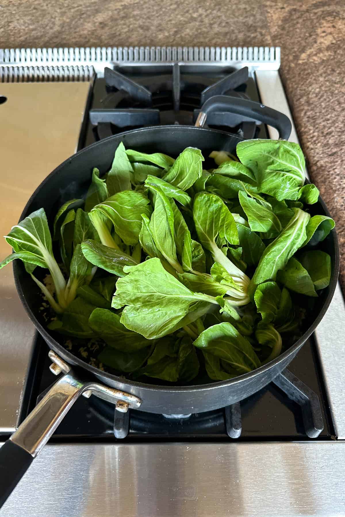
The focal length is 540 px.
lens-to-black handle grip at (249,111) distance:
594 millimeters.
physical length of the black handle grip at (249,111):
96 millimeters.
distance from the black handle grip at (249,111) to the green leaf at (218,233):
164 millimeters.
